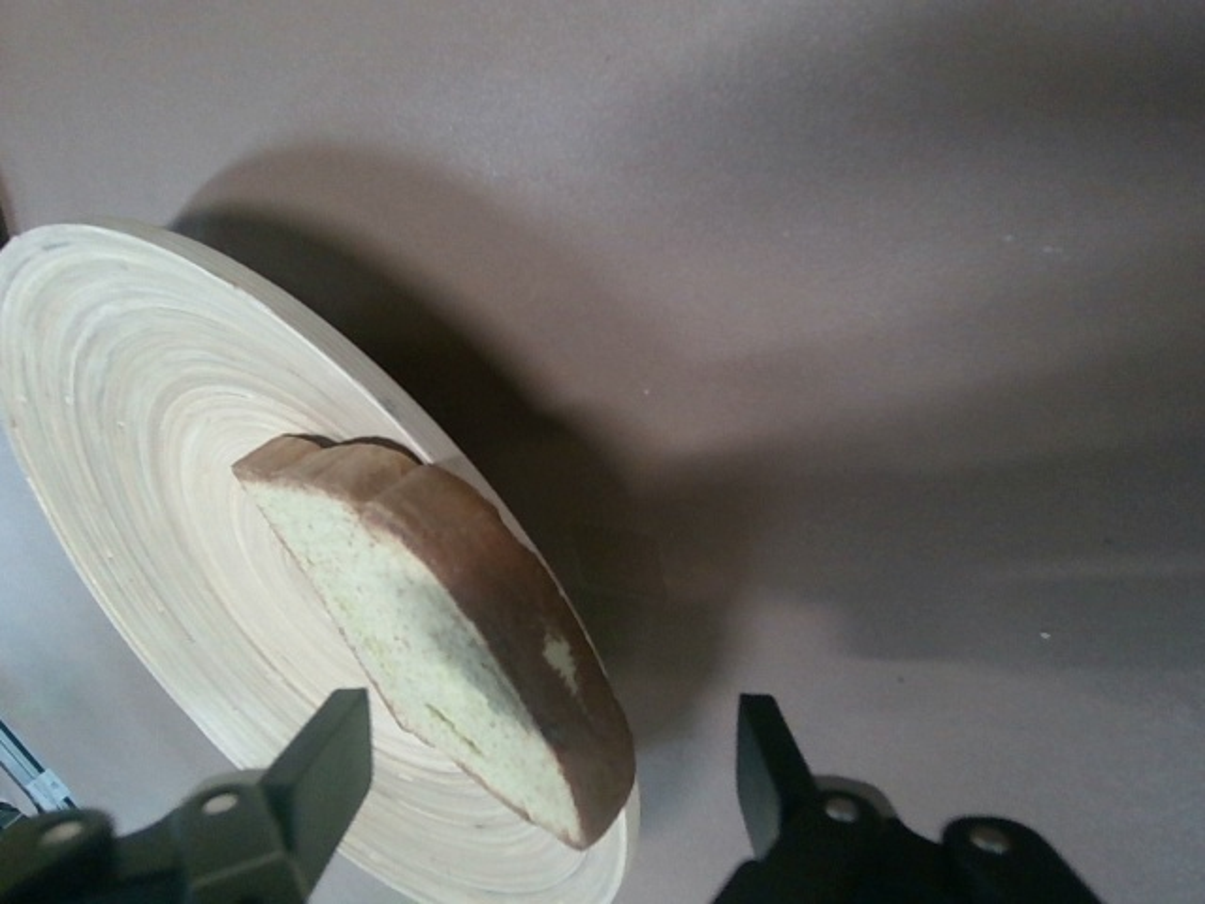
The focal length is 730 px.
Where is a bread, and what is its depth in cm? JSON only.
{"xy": [454, 603], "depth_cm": 14.4}
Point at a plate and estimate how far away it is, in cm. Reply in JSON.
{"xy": [132, 417], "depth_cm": 28.4}
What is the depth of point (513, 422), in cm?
20.9
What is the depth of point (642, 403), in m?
0.182
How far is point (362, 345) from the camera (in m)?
0.227
